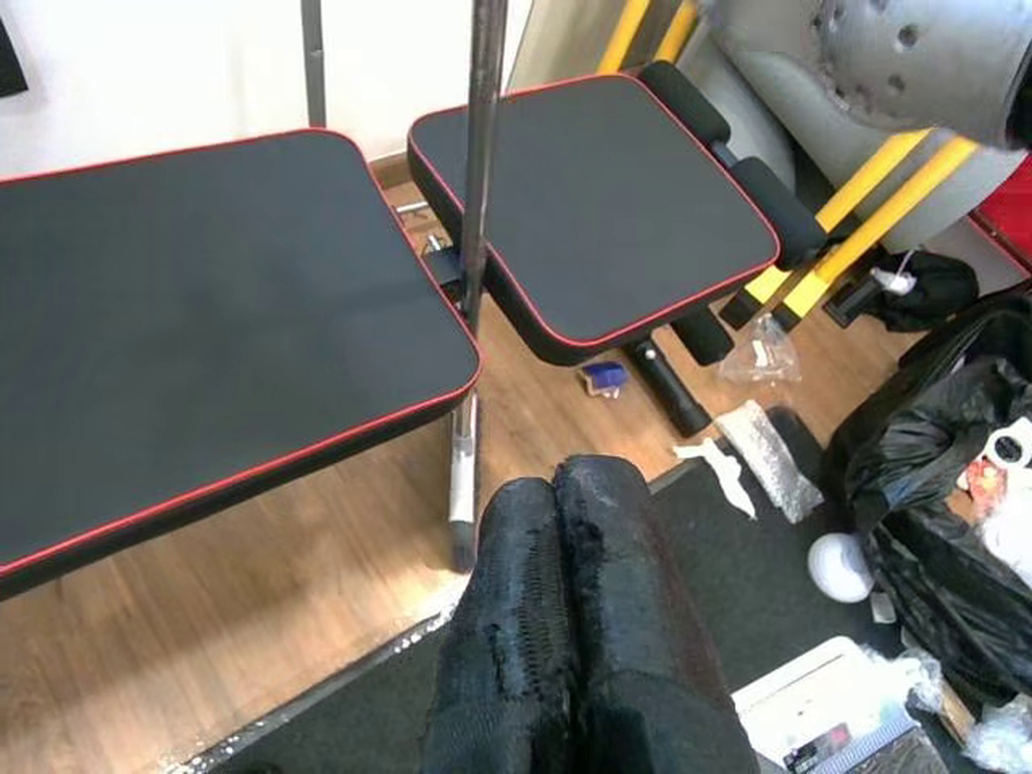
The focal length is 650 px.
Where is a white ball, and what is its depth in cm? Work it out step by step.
Position in the image: (842, 566)
Opposite edges: (827, 534), (850, 604)
Size in pixels = sqrt((850 - 827)**2 + (604 - 534)**2) = 74 px
True size ~ 10.4 cm
Depth = focal length * true size / size in pixels = 650 * 10.4 / 74 = 91.4 cm
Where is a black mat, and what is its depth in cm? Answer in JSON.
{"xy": [323, 736], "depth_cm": 72.4}
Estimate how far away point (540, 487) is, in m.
0.092
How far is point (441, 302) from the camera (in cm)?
49.0
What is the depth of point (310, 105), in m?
0.740
